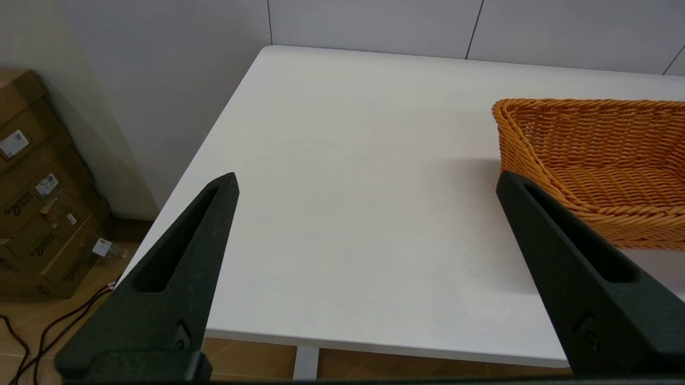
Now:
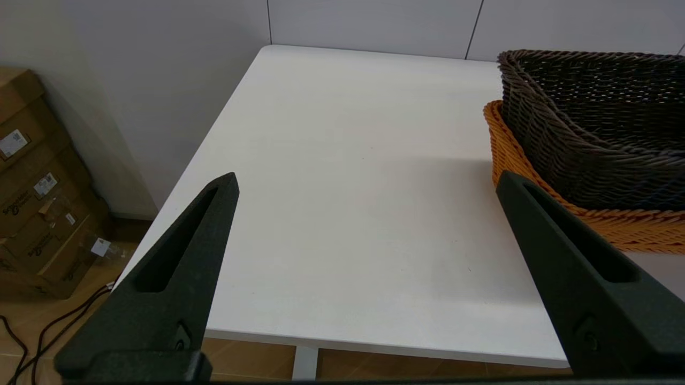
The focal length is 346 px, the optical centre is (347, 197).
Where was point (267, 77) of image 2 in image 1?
[268, 77]
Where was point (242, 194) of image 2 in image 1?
[243, 194]
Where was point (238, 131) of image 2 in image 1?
[239, 131]
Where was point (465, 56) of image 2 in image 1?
[466, 57]
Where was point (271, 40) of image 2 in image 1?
[271, 40]
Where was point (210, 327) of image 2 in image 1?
[210, 327]
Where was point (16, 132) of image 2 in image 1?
[17, 133]
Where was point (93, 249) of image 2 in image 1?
[94, 249]
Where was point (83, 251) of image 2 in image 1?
[84, 251]
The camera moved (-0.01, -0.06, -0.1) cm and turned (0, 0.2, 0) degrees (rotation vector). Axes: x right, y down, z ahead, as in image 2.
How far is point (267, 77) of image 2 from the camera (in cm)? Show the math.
Same point in image 1: (268, 77)
Lens distortion: small
With the camera's turn undone = (268, 77) rotated by (0, -0.2, 0) degrees = (267, 77)
Shift in x = 267 − 267 = 0 px, too small to triangulate
Depth ≈ 58.9 cm
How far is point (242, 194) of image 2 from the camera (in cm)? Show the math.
Same point in image 1: (243, 194)
Lens distortion: small
With the camera's turn undone = (243, 194) rotated by (0, -0.2, 0) degrees = (242, 194)
Shift in x = 242 − 242 = 0 px, too small to triangulate
Depth ≈ 38.9 cm
